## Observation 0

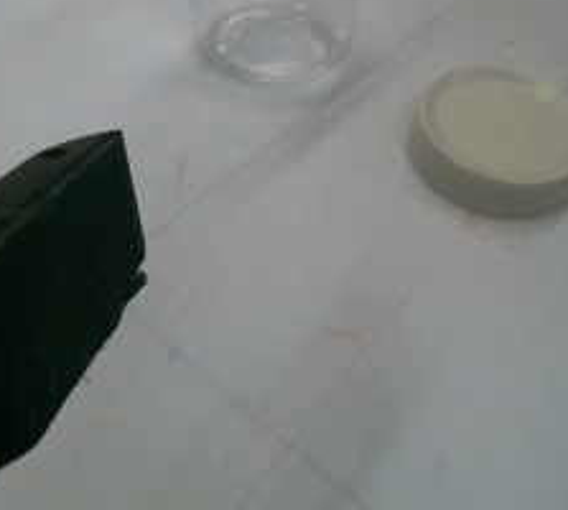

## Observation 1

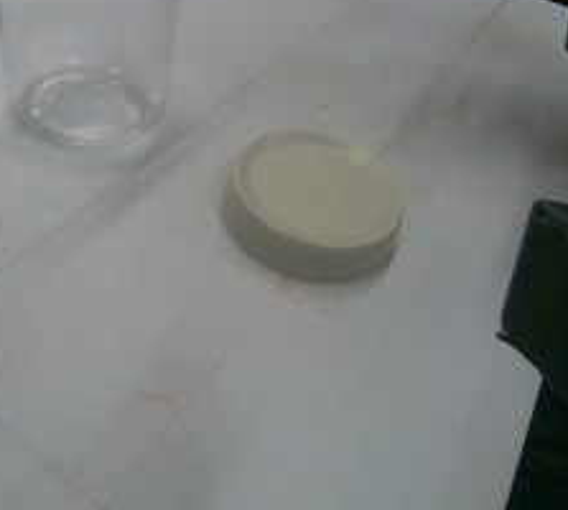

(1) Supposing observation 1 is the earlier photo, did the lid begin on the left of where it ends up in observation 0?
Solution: yes
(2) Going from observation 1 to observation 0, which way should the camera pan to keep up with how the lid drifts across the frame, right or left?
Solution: right
